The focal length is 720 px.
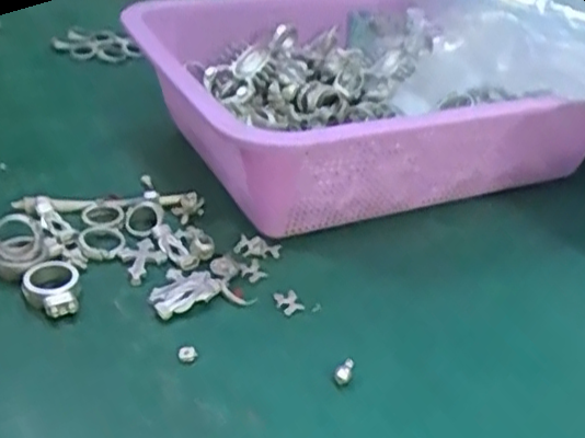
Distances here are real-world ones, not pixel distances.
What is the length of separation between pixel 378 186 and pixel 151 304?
144 millimetres

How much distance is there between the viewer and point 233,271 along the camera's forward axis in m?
0.38

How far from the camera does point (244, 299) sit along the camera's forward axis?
363 millimetres

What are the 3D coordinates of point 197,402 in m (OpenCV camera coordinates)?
(-0.039, 0.076, 0.299)

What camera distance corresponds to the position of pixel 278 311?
1.170 ft

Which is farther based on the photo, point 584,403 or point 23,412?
point 584,403

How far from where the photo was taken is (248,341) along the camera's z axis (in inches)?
13.24

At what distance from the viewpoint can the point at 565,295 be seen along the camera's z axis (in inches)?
15.23

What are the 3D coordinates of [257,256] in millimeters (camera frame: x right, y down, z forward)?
(-19, 21, 391)

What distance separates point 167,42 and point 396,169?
0.19 metres

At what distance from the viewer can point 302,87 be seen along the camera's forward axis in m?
0.50

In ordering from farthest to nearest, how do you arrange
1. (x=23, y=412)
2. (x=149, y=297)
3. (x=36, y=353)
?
(x=149, y=297) > (x=36, y=353) > (x=23, y=412)

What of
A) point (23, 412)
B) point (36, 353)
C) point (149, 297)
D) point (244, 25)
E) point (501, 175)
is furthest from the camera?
point (244, 25)

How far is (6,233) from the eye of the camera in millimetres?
359

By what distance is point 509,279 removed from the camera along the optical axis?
389 millimetres

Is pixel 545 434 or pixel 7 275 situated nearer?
pixel 545 434

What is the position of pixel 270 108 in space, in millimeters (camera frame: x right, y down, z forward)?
(-15, -75, 489)

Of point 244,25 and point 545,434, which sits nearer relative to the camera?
point 545,434

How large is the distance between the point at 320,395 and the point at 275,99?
245mm

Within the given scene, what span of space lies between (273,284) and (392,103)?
0.600ft

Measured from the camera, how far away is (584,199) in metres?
0.48

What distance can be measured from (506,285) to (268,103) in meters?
0.21

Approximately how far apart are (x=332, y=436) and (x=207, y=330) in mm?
80
